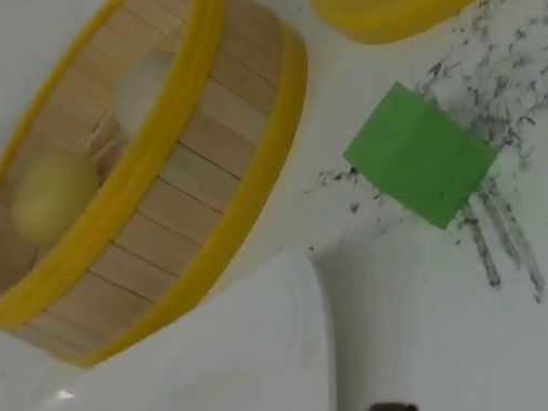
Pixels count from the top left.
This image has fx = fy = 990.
the point at (x=419, y=104) observed depth (cm) = 33
distance from camera to the point at (x=469, y=123) (cm) = 36
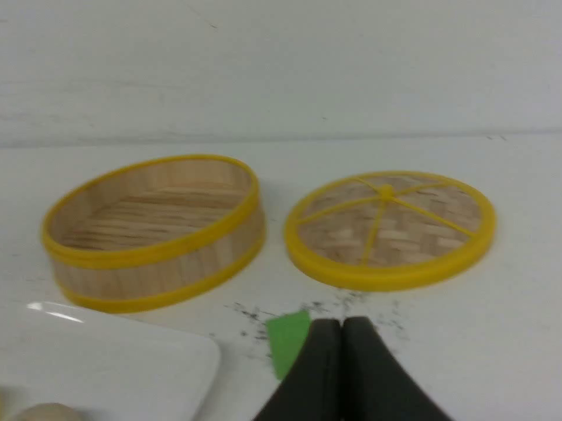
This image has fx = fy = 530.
the point at (x=462, y=62) observed depth (cm) = 59
distance from camera to the point at (x=449, y=296) (cm) = 39
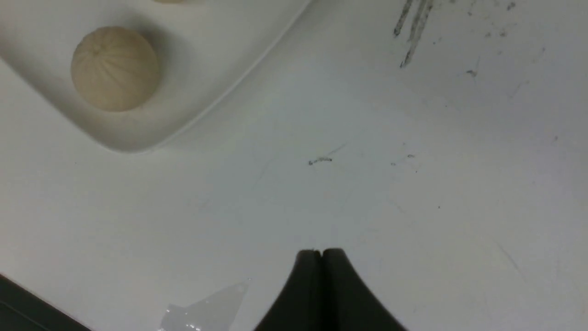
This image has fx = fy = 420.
the point at (x=186, y=124) observed depth (cm) = 26
distance from camera to the point at (x=227, y=211) (cm) = 27
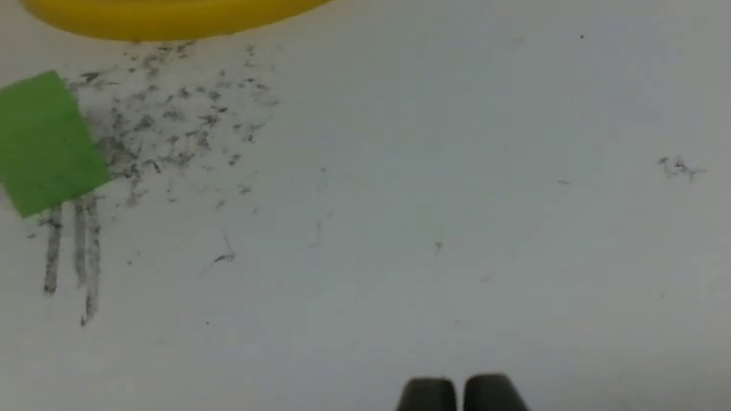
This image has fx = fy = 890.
the point at (x=395, y=121) observed depth (cm) = 31
distance from camera to the point at (x=393, y=169) (cm) = 30
